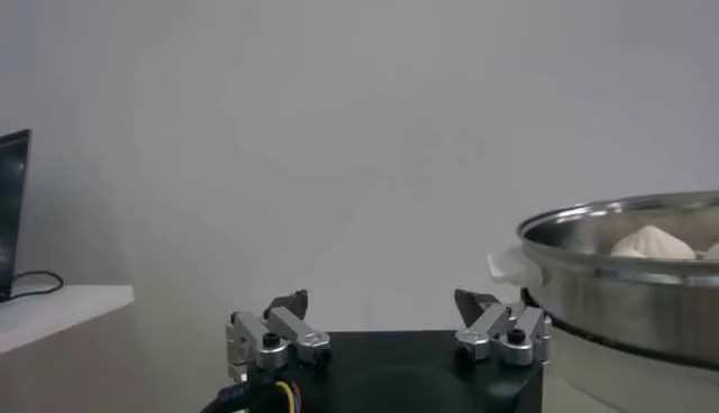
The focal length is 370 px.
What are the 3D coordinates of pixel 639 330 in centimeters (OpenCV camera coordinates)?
(19.9, 8.4, 26.1)

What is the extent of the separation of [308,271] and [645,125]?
62.3cm

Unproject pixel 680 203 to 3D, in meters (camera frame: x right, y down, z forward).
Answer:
(0.386, -0.011, 0.442)

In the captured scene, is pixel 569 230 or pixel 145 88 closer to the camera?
pixel 569 230

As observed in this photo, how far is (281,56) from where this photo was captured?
0.633m

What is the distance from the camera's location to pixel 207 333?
0.717 m

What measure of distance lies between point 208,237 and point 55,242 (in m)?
0.311

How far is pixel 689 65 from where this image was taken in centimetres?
58.6

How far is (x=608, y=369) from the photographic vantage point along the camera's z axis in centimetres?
28.6

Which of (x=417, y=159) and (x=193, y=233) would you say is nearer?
(x=417, y=159)

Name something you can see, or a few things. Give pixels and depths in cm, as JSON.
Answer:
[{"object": "steamer", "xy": [629, 286], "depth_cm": 26.1}]

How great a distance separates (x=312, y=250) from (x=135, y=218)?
1.126 feet

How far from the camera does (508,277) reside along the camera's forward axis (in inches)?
13.86

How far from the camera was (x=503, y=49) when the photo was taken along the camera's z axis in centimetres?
60.4

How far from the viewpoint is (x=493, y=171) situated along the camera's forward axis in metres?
0.633

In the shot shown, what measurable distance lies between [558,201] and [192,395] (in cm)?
78.7

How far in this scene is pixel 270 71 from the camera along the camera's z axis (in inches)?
25.12

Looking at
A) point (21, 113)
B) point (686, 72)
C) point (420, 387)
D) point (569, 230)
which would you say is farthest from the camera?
point (21, 113)
